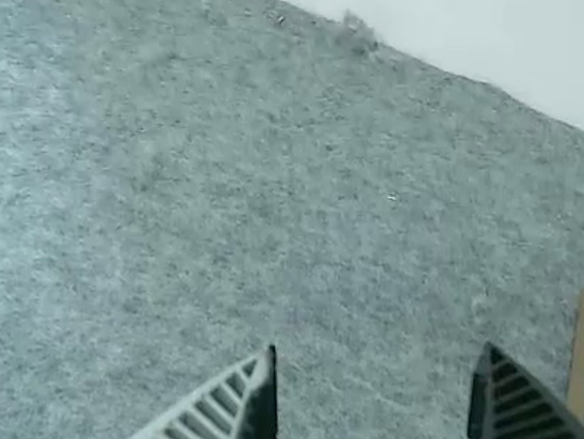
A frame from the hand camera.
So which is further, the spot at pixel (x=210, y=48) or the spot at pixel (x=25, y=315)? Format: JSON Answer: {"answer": "spot at pixel (x=210, y=48)"}
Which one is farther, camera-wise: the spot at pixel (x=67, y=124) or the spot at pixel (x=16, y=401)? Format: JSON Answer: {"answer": "spot at pixel (x=67, y=124)"}
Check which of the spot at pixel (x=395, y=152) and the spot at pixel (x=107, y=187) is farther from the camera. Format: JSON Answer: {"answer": "spot at pixel (x=395, y=152)"}
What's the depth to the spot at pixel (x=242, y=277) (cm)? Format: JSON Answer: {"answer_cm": 28.5}
